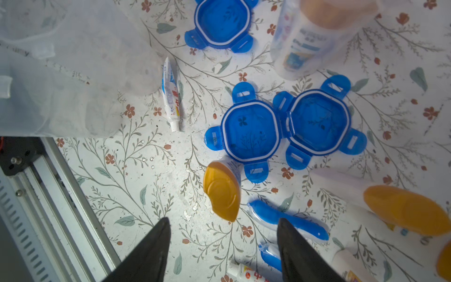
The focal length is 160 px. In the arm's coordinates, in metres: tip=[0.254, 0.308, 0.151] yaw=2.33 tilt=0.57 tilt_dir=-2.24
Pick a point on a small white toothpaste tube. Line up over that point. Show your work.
Small white toothpaste tube: pixel (169, 86)
Where the gripper would land: (226, 217)
Offset right in the picture ~ -0.093 m
Offset up in the picture ~ 0.135 m
Picture right, in the arm's axes = (cos(yaw), sin(yaw)) = (cos(2.33), sin(2.33)) = (-0.688, 0.725)
Picture up, in the arm's axes = (-sin(yaw), cos(yaw)) = (-0.725, -0.688)
Move = offset right * picture right + offset up * picture up = -0.093 * (-0.688, 0.725) + 0.135 * (-0.725, -0.688) = (-0.034, -0.160) m
Target = tip + move = (0.254, 0.308) + (-0.034, -0.160) = (0.220, 0.148) m
Distance to move = sqrt((-0.034)**2 + (-0.160)**2) = 0.164 m
Lined up before the move (within 0.02 m)? 0.164 >= 0.02, so no
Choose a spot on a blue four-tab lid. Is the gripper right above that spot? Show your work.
Blue four-tab lid: pixel (221, 18)
Where the gripper would land: (226, 217)
Offset right in the picture ~ -0.017 m
Offset up in the picture ~ 0.238 m
Picture right, in the arm's axes = (cos(yaw), sin(yaw)) = (cos(2.33), sin(2.33)) = (-0.688, 0.725)
Picture up, in the arm's axes = (-sin(yaw), cos(yaw)) = (-0.725, -0.688)
Move = offset right * picture right + offset up * picture up = -0.017 * (-0.688, 0.725) + 0.238 * (-0.725, -0.688) = (-0.161, -0.176) m
Target = tip + move = (0.254, 0.308) + (-0.161, -0.176) = (0.093, 0.132) m
Distance to move = sqrt((-0.161)**2 + (-0.176)**2) = 0.239 m
Lined up (within 0.02 m)? 0.239 >= 0.02, so no
